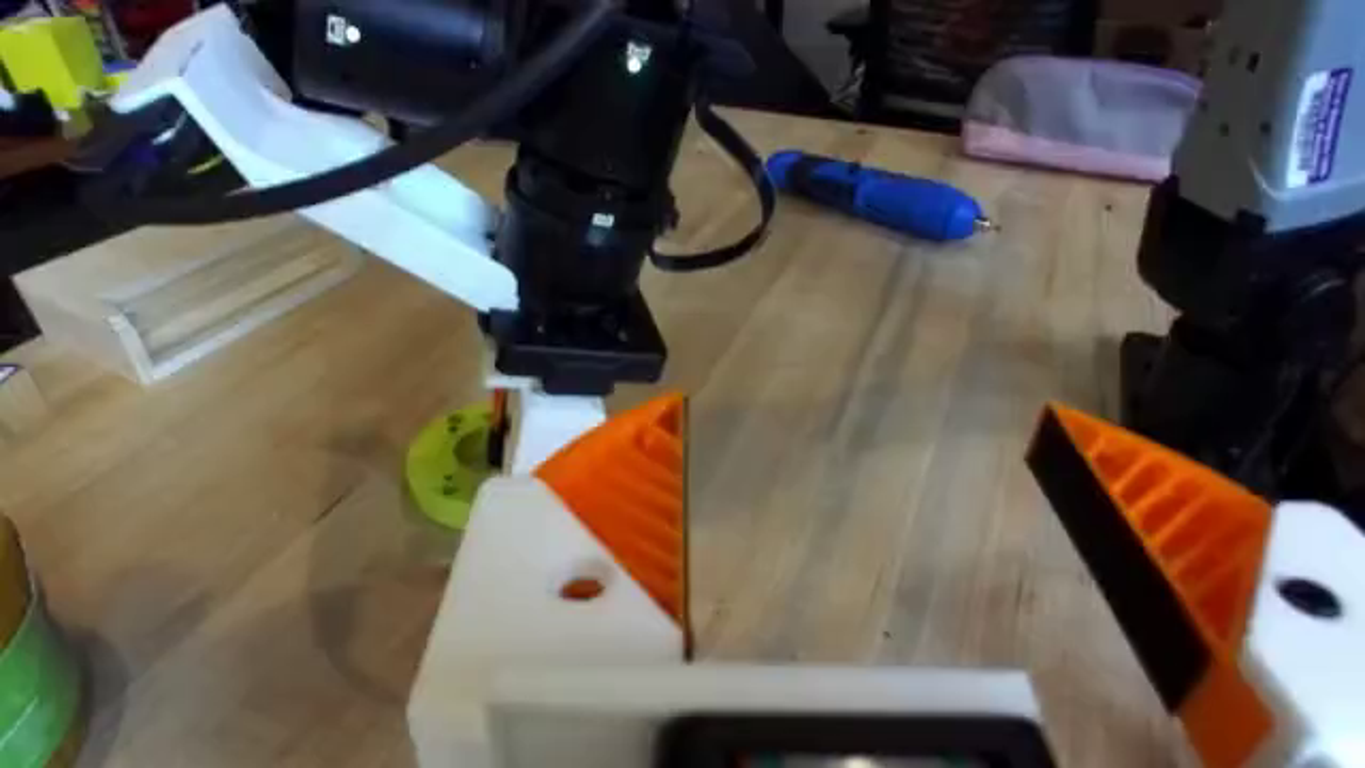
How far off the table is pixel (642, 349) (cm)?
12.9
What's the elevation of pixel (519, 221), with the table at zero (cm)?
17.5
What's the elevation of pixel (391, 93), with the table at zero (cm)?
22.1
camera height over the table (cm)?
29.0
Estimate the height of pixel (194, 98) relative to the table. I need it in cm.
22.7
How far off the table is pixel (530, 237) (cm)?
17.0
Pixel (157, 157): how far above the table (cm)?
21.3
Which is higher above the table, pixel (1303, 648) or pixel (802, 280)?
pixel (1303, 648)
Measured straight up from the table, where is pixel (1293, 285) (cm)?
12.5
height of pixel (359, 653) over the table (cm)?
0.0
